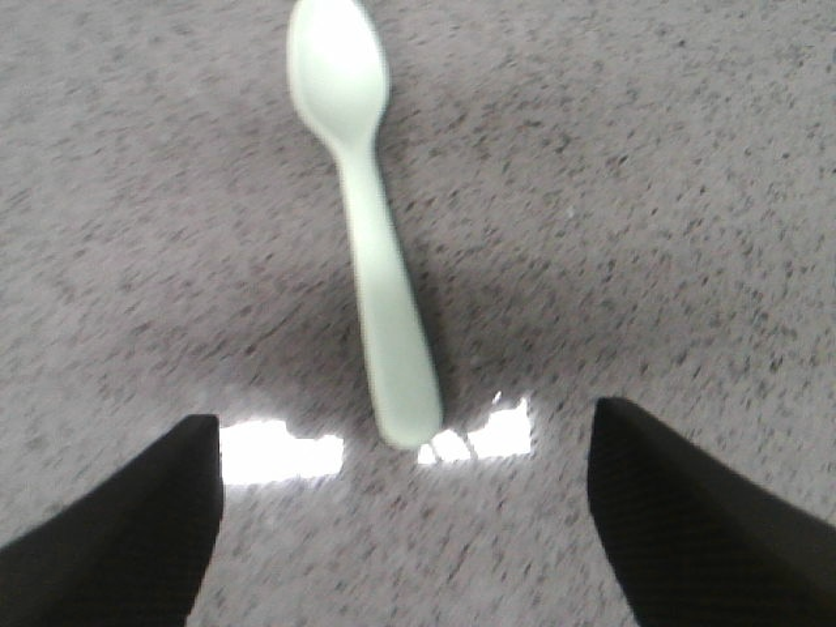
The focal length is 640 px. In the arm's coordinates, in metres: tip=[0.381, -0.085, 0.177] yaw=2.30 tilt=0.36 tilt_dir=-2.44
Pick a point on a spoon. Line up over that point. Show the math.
Spoon: pixel (337, 72)
Where the gripper would land: (395, 369)
Gap right in the picture ≈ -0.021 m
Gap up in the picture ≈ 0.101 m
Picture right, in the arm's axes = (cos(yaw), sin(yaw)) = (cos(2.30), sin(2.30)) = (-0.666, 0.746)
Picture up, in the arm's axes = (-sin(yaw), cos(yaw)) = (-0.746, -0.666)
Move = gap right × picture right + gap up × picture up = -0.021 × (-0.666, 0.746) + 0.101 × (-0.746, -0.666) = (-0.061, -0.083) m
Goal = tip + move = (0.381, -0.085) + (-0.061, -0.083) = (0.320, -0.168) m
Distance to move = √((-0.061)² + (-0.083)²) = 0.103 m
Lined up already (within 0.02 m)? 0.103 ≥ 0.02, so no
